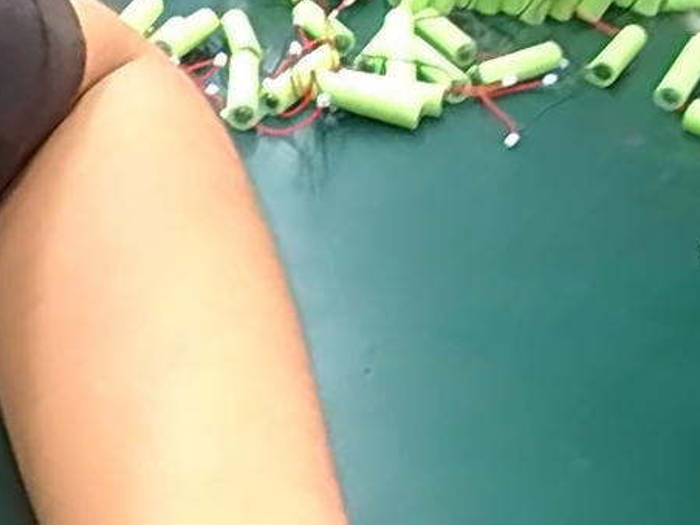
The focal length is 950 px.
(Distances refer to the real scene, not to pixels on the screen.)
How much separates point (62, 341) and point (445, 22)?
0.31m

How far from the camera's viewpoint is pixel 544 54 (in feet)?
1.53

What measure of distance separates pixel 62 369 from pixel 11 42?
0.09 m

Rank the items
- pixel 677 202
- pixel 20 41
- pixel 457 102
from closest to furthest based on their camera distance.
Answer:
pixel 20 41 → pixel 677 202 → pixel 457 102

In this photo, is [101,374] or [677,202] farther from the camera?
[677,202]

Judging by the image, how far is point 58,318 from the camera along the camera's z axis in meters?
0.23

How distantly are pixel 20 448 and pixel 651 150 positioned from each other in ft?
1.02

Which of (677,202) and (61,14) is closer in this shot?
(61,14)

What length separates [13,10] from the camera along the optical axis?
246 millimetres

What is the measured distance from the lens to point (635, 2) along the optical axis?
1.798 feet

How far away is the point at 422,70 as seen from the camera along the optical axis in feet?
1.42

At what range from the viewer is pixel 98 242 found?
243 mm

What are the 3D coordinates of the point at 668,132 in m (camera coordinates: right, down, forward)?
(0.149, -0.061, 0.448)

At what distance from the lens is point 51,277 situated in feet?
0.78

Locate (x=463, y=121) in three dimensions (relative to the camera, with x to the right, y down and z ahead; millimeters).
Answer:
(52, -64, 435)

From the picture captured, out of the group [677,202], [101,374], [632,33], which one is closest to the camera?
[101,374]

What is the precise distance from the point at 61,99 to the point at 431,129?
20.3 cm

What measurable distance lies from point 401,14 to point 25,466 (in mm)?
314

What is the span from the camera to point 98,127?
268 millimetres

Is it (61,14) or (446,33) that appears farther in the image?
(446,33)

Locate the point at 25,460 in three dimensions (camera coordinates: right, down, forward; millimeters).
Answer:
(-79, 48, 230)

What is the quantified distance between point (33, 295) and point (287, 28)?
29.2 centimetres

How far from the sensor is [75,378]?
0.22 m
